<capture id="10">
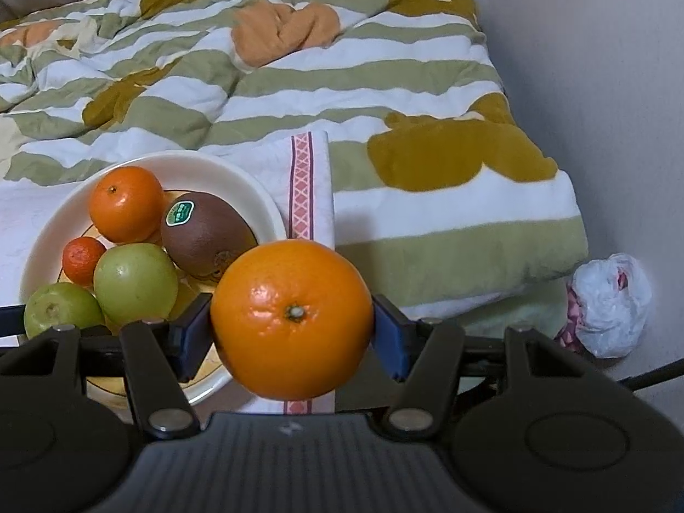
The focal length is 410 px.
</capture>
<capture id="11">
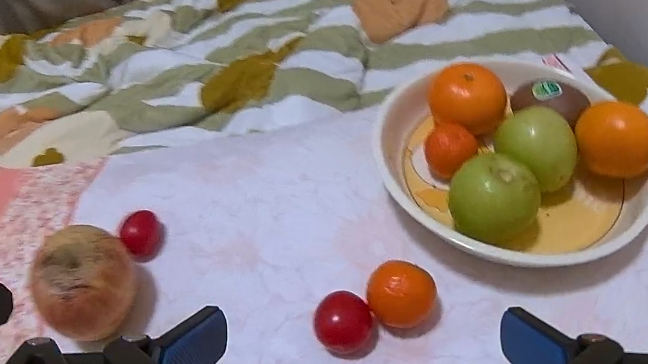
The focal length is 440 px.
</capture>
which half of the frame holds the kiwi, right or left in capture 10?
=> left
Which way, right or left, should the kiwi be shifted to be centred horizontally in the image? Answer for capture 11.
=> left
